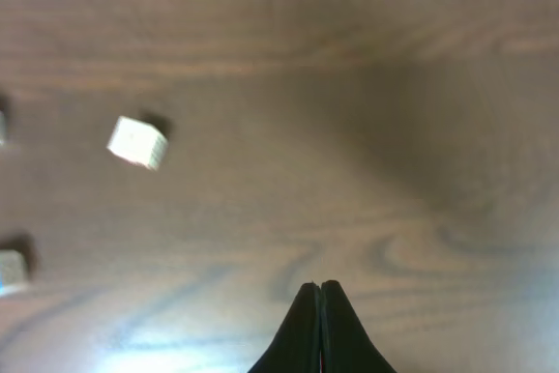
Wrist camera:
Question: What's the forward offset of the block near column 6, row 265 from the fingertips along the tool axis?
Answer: ~5 inches

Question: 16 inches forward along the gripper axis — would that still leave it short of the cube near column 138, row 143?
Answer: nope

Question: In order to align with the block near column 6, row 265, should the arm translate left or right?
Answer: left

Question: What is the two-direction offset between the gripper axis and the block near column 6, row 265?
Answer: 10 inches to the left; 4 inches down

